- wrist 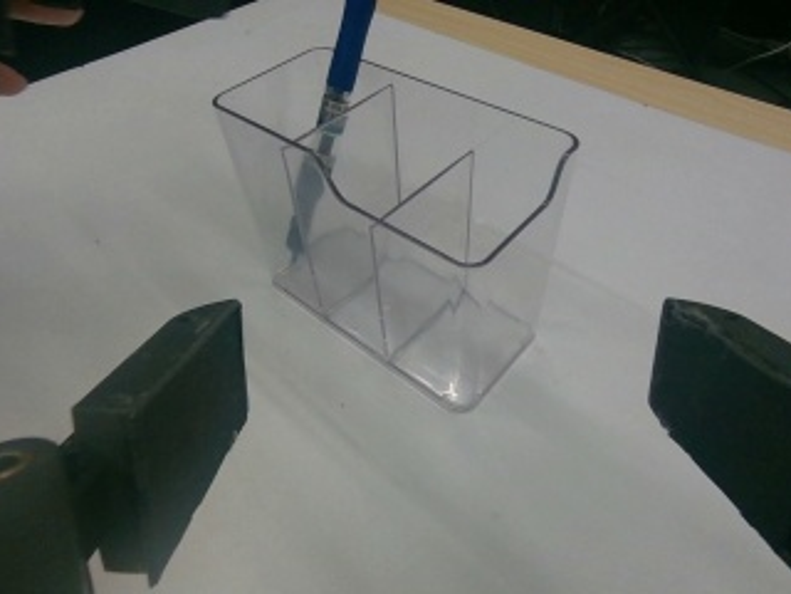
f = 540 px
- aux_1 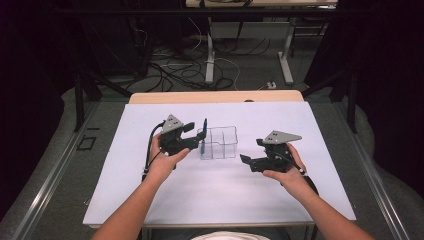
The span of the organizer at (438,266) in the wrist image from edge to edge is 5.2 inches.
